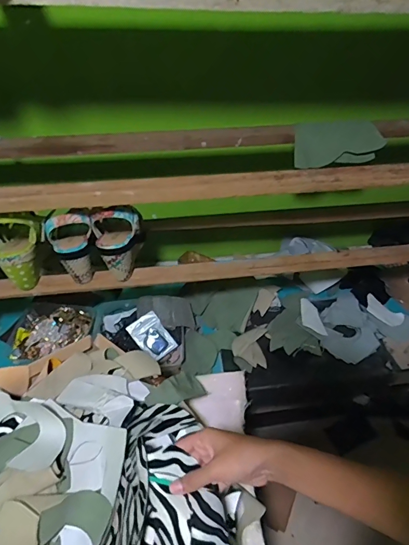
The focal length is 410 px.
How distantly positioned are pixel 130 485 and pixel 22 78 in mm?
806

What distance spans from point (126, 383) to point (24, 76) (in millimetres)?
662

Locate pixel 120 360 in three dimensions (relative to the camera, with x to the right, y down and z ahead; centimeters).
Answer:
(-13.2, 14.1, 65.2)

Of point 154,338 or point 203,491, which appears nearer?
point 203,491

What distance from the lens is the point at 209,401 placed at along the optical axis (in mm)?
726

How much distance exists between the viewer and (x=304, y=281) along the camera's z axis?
1.10 metres

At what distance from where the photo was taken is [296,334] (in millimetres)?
968

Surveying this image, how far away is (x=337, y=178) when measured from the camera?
0.68 metres

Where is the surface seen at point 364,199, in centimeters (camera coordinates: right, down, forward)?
(38.2, -17.2, 94.7)

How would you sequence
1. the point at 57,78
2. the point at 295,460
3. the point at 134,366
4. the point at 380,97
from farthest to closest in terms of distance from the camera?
the point at 380,97 > the point at 57,78 > the point at 134,366 > the point at 295,460

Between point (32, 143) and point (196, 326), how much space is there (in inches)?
20.92

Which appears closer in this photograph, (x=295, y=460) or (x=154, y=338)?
(x=295, y=460)

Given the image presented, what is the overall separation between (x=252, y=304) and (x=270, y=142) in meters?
0.41

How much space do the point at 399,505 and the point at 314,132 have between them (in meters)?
0.67

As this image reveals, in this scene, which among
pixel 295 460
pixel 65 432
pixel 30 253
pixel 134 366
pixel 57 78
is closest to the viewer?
pixel 295 460

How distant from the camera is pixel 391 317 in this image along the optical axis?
40.60 inches

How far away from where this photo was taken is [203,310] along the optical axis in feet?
3.38

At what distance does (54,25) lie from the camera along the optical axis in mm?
793

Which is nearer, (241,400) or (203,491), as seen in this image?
(203,491)

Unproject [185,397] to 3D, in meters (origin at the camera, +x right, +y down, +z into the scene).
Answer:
(-0.028, 0.193, 0.617)

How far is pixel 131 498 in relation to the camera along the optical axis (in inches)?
17.18

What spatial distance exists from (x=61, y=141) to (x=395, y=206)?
765mm

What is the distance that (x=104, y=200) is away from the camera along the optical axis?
0.66 m
